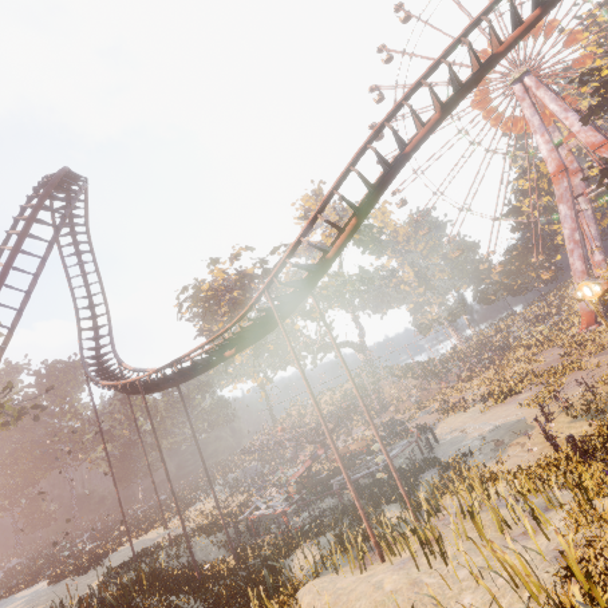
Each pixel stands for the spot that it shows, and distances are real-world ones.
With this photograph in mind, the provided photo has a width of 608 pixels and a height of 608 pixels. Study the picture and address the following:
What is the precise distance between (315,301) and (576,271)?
131 ft

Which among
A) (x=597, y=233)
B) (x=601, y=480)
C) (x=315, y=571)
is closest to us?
(x=601, y=480)

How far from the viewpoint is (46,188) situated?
21.0 meters

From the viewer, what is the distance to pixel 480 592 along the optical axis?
10.1 meters

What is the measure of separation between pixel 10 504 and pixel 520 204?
10039cm

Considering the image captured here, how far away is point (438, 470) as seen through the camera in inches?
844

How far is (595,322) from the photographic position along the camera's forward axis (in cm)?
4588

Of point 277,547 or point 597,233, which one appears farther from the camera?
point 597,233

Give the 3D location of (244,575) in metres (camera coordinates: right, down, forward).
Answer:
(-2.76, 11.80, 20.44)

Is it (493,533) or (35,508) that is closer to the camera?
(493,533)

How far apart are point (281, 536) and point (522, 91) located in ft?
163

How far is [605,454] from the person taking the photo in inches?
616

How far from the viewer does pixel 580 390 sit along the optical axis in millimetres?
23465

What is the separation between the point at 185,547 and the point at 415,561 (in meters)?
18.4

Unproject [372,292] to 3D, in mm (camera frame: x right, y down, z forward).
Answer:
(11601, -2540, 75309)

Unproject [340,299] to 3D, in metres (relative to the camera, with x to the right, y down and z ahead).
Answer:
(4.93, -1.12, 61.25)

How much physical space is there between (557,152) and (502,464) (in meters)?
40.0

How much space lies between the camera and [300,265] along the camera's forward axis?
49.6ft

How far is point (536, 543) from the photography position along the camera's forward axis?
9985 millimetres

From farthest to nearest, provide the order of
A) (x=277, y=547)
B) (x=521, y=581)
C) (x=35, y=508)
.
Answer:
(x=35, y=508), (x=277, y=547), (x=521, y=581)

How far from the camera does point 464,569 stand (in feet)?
36.6

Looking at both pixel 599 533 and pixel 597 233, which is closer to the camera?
pixel 599 533

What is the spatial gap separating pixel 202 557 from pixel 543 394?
21038 mm
